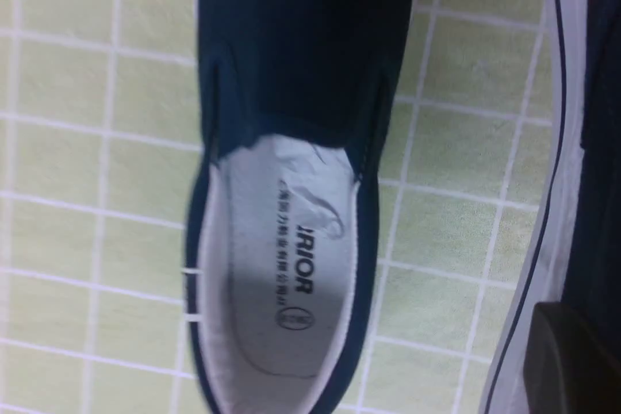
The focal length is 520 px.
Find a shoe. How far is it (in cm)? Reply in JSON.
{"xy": [300, 58], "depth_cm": 16.9}
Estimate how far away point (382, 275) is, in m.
0.254
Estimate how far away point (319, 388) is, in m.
0.194
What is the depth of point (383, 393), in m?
0.267
